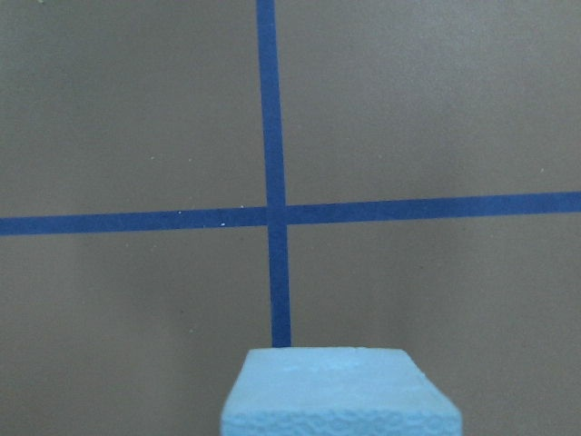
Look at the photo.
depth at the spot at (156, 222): 22.3 centimetres.
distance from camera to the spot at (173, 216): 22.2 centimetres.
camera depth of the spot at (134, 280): 22.2 centimetres.
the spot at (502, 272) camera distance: 20.2 centimetres.
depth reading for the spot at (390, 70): 21.5 centimetres.
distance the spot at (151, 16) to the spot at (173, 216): 11.2 centimetres.
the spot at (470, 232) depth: 20.5 centimetres.
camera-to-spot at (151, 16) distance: 23.1 centimetres.
